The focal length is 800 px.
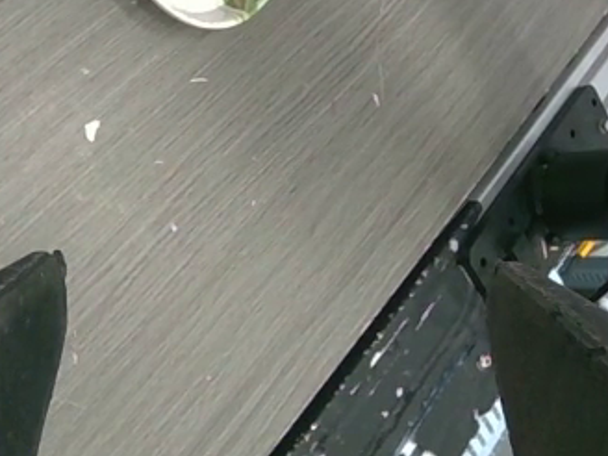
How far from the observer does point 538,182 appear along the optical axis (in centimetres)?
55.5

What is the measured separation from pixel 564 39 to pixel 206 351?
380 millimetres

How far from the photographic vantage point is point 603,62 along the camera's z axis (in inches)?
25.09

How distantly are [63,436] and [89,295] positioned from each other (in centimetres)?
6.3

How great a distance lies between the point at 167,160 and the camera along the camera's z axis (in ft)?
1.296

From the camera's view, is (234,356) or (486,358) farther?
(486,358)

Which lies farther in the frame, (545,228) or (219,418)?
(545,228)

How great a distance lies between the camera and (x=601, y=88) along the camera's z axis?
25.00 inches

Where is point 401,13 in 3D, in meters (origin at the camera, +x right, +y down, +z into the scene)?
(0.061, -0.135, 0.498)

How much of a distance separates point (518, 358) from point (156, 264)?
28.0 cm

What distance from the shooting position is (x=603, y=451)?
0.319 feet

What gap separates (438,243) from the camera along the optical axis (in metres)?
0.518

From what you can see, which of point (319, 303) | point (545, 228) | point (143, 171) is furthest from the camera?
point (545, 228)

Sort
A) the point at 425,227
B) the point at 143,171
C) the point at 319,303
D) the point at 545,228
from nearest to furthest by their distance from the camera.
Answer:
1. the point at 143,171
2. the point at 319,303
3. the point at 425,227
4. the point at 545,228

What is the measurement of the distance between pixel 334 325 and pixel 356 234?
0.054 metres

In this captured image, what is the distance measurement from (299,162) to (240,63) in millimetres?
64

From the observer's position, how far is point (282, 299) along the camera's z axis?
43.8 cm

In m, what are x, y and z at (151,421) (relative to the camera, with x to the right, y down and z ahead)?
(-0.073, 0.092, 0.388)

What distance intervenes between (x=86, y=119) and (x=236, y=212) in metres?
0.094

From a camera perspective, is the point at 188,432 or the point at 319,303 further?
the point at 319,303

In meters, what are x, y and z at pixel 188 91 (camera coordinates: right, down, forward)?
(-0.059, -0.070, 0.402)

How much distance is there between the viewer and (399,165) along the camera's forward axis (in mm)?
494

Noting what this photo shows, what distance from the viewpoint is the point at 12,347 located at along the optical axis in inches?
4.75
